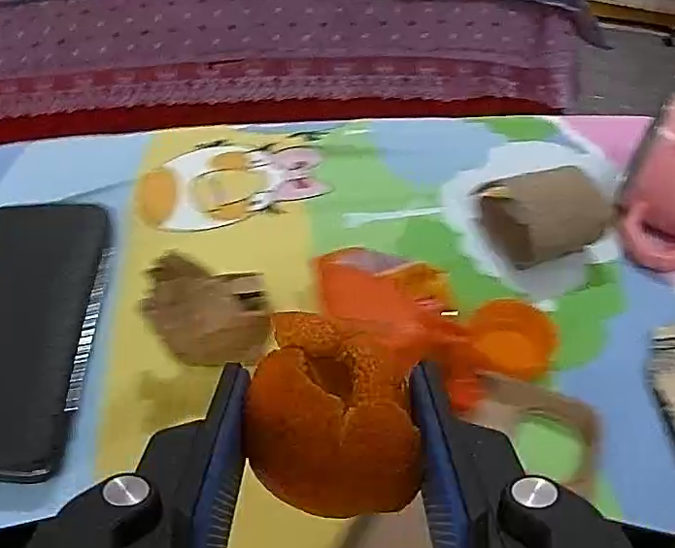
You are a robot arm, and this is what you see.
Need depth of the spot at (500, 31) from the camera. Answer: 37.8 in.
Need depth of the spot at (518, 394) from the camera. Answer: 9.2 in.
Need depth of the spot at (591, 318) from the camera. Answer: 10.7 in.
